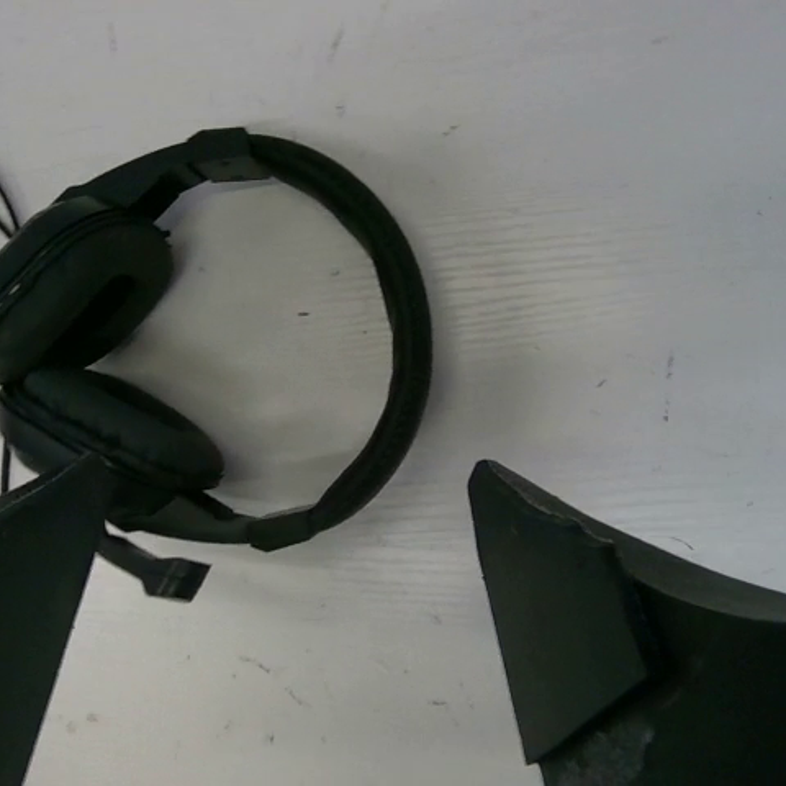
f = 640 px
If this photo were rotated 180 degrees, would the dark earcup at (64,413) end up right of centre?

yes

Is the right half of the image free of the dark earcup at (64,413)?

yes

